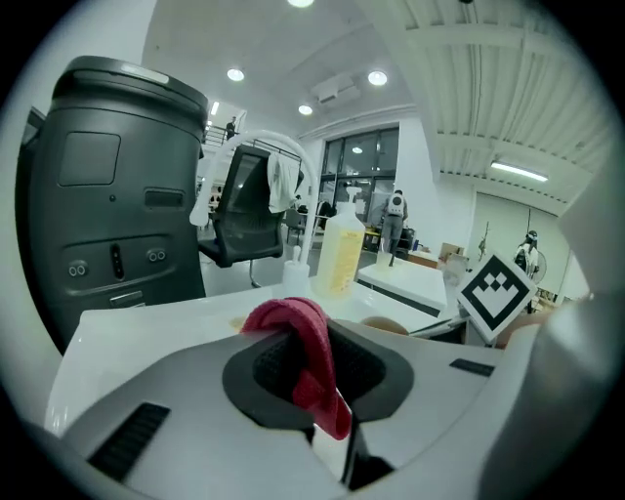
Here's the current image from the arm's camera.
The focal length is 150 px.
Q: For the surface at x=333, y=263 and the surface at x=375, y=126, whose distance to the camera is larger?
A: The surface at x=375, y=126 is deeper.
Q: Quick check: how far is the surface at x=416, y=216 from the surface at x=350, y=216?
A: Looks like 473.7 cm.
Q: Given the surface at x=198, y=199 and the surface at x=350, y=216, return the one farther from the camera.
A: Farther: the surface at x=350, y=216
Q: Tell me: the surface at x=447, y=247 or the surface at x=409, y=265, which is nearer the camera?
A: The surface at x=409, y=265 is in front.
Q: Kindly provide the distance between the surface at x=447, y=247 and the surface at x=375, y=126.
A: Approximately 475.5 cm.
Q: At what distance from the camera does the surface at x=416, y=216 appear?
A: It's about 388.2 cm away.
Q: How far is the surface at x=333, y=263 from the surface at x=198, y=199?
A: About 32.1 cm.
